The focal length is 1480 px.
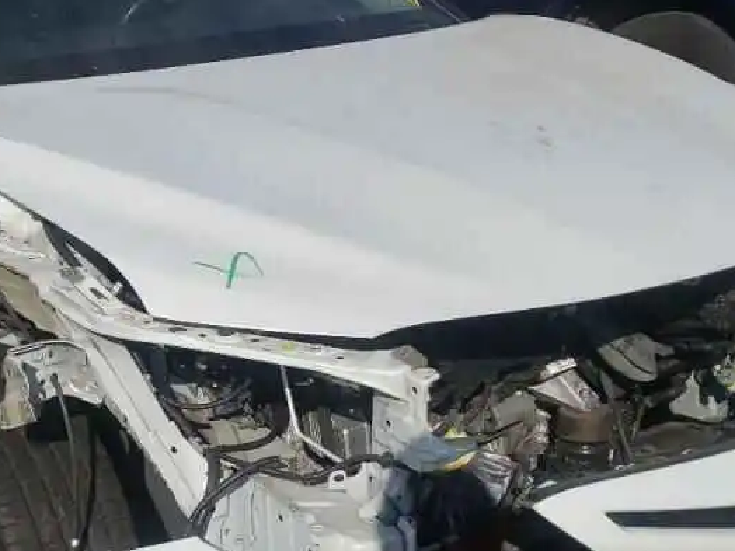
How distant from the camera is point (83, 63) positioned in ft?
10.2

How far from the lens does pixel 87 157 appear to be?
255cm

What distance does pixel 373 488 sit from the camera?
2.16 meters

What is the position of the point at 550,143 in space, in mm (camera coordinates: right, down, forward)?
(320, -230, 2728)

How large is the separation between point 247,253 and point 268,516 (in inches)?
16.5

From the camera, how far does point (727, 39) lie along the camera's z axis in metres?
6.05

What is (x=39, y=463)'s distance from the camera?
2.61 metres

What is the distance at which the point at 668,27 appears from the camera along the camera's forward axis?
614cm

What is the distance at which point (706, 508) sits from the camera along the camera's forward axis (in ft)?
7.28

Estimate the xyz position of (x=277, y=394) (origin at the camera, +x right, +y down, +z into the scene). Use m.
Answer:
(-0.15, 0.20, 2.52)

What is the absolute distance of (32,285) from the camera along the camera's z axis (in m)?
2.43

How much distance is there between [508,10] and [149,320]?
14.8ft

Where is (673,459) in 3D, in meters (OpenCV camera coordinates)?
(0.45, 0.28, 2.27)

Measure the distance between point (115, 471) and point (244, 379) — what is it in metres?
0.36

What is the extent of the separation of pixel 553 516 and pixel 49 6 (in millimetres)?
1753

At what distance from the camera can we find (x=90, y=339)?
7.67 feet
